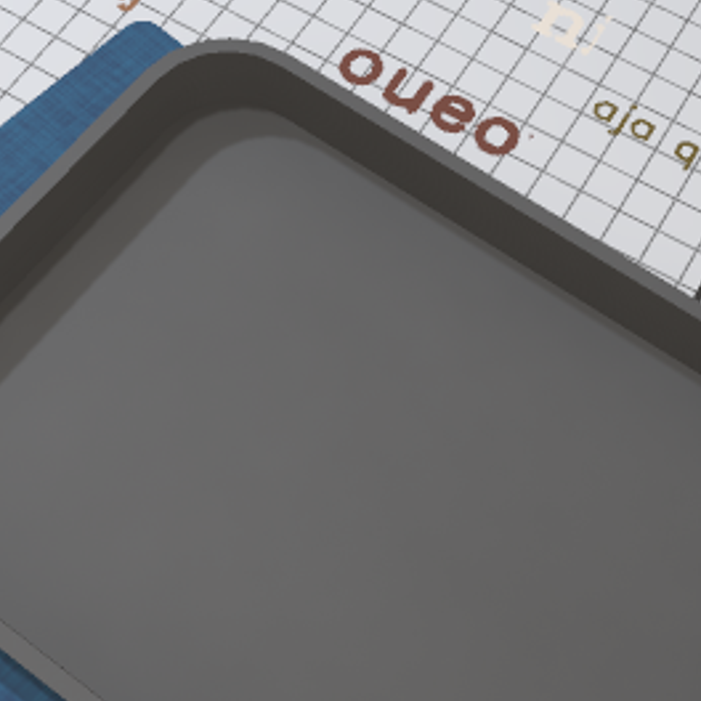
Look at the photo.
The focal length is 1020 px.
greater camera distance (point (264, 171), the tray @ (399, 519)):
point (264, 171)
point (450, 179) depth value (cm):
32.9
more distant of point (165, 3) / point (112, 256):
point (165, 3)
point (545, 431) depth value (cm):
31.4
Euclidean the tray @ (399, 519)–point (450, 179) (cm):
10.9
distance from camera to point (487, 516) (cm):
30.0
